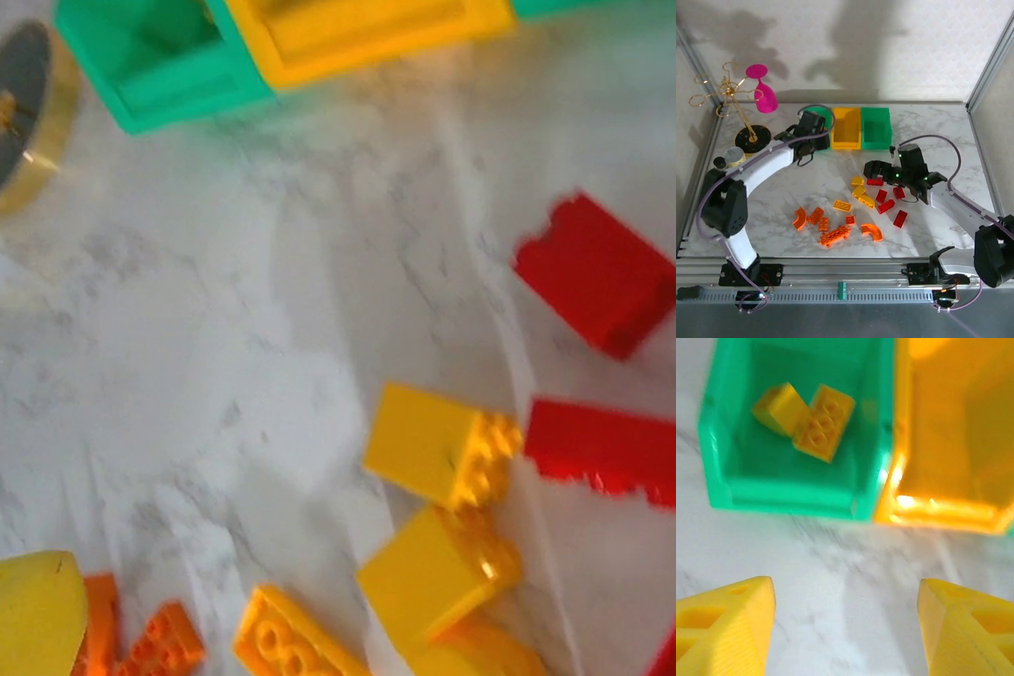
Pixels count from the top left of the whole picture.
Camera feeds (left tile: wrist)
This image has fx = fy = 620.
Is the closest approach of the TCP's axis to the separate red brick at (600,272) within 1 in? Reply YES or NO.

NO

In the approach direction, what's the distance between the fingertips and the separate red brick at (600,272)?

10.2 cm

